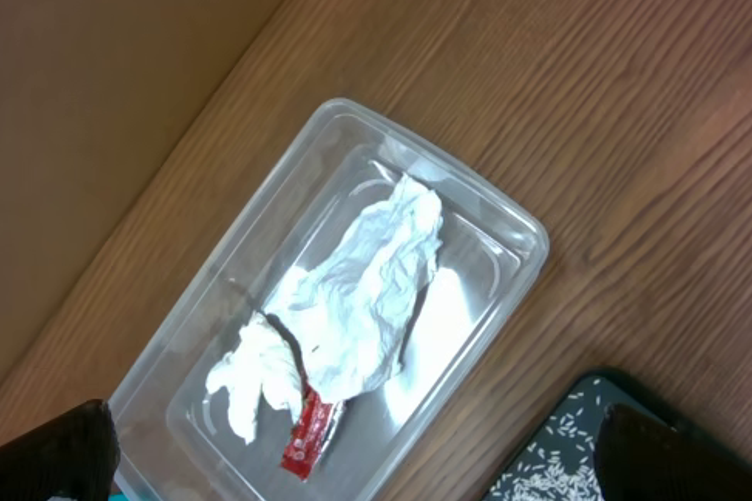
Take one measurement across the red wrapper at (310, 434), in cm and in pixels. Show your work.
True span ≈ 5.5 cm
Edges: (295, 473), (323, 404)
Span in pixels = √((323 - 295)² + (473 - 404)²) = 74 px
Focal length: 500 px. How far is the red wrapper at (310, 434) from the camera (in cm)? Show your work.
Distance = focal length · true span / span in pixels = 500 · 5.5 / 74 = 37.2 cm
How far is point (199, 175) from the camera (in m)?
0.504
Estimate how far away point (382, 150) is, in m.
0.411
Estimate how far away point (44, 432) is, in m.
0.077
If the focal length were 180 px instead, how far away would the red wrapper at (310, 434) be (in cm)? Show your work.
Distance = focal length · true span / span in pixels = 180 · 5.5 / 74 = 13.4 cm
